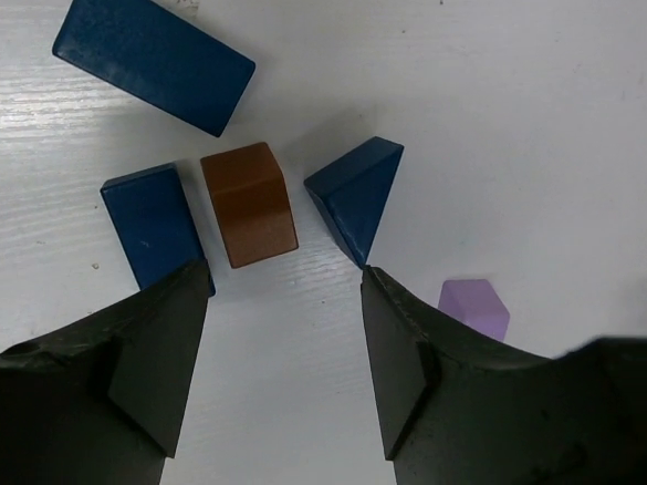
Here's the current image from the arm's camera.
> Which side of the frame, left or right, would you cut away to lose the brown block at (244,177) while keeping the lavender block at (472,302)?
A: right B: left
B
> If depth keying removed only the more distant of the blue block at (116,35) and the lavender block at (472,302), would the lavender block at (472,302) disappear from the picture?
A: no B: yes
B
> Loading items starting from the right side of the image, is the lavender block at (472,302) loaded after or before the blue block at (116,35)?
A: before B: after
A
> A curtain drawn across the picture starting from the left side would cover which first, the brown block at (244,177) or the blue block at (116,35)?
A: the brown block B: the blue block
B
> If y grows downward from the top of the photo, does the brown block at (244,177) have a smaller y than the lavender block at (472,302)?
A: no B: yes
B
